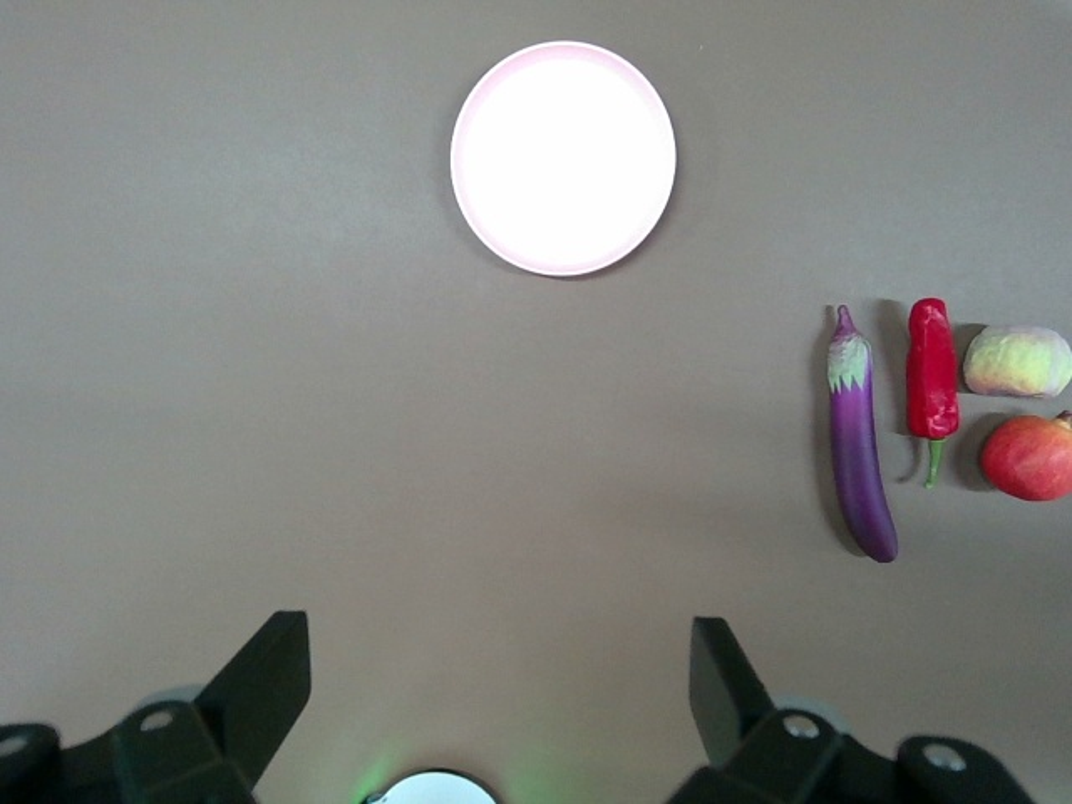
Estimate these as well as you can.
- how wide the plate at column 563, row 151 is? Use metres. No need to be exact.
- 0.20 metres
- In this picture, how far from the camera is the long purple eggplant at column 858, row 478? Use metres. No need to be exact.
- 0.60 metres
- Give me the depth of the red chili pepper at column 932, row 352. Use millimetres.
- 579 millimetres
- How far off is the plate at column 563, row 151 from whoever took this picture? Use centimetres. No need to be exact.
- 58 centimetres
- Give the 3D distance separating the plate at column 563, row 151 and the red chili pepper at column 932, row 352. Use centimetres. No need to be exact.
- 38 centimetres
